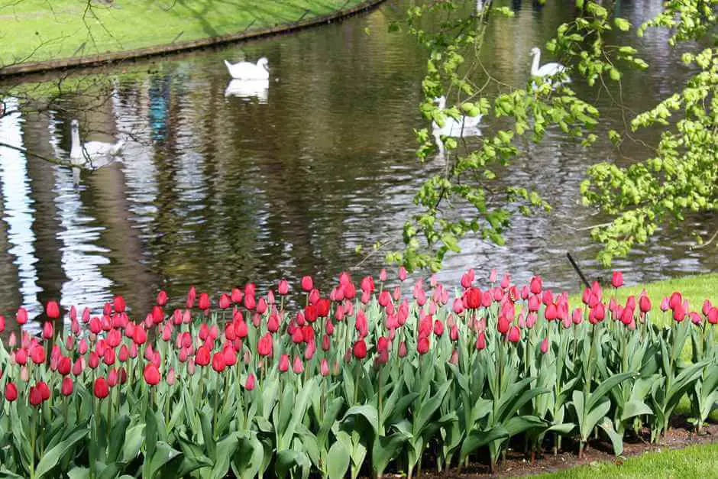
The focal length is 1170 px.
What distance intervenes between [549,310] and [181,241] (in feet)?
34.0

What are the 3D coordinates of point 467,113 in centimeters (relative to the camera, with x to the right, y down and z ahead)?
(82, -96, 884)

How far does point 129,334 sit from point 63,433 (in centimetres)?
87

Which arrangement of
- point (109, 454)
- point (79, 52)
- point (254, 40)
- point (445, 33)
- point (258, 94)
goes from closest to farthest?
1. point (109, 454)
2. point (445, 33)
3. point (258, 94)
4. point (79, 52)
5. point (254, 40)

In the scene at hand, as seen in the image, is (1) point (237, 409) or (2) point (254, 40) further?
(2) point (254, 40)

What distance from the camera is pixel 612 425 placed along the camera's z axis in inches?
303

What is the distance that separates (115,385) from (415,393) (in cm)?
172

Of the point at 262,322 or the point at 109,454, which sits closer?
the point at 109,454

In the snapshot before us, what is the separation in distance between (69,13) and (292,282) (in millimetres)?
29974

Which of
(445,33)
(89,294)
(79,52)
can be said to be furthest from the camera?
(79,52)

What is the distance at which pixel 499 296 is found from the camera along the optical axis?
824 cm

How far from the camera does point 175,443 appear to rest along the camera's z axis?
6656 millimetres

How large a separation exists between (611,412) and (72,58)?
1221 inches

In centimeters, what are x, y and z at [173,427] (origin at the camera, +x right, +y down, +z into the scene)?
(-106, 107, 662)

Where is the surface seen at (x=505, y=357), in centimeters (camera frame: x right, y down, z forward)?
(91, 73, 723)

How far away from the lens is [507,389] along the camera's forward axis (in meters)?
7.09

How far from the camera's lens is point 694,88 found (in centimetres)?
1203

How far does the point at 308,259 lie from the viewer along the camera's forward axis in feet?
52.4

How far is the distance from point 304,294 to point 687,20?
5.92 metres

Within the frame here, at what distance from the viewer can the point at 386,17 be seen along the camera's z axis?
54.6m

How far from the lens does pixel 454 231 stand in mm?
9438

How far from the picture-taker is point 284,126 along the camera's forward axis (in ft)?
85.9

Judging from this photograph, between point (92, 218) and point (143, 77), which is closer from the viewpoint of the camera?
point (92, 218)
